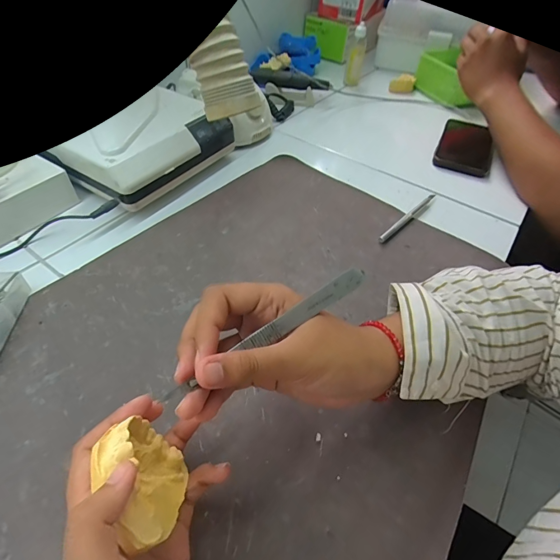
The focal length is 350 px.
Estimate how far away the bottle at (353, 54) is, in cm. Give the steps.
Opposite edges: (363, 21), (350, 86)
Real span across the line of sight: about 12.9 cm
Span in pixels = sqrt((363 - 350)^2 + (86 - 21)^2) = 66 px
Distance from the camera = focal length * real span / span in pixels = 350 * 12.9 / 66 = 68.4 cm
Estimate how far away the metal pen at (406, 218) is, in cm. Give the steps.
Opposite edges: (379, 243), (435, 194)
Real span across the line of sight: about 9.3 cm
Span in pixels = sqrt((435 - 379)^2 + (243 - 194)^2) = 74 px
Distance from the camera = focal length * real span / span in pixels = 350 * 9.3 / 74 = 44.0 cm
